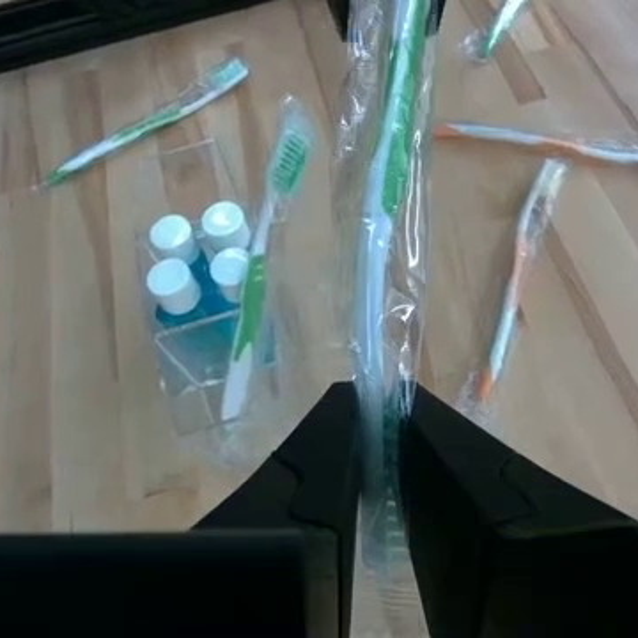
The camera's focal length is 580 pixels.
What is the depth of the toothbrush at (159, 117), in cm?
47.5
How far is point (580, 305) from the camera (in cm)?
36.3
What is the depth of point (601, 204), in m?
0.394
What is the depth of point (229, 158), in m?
0.452
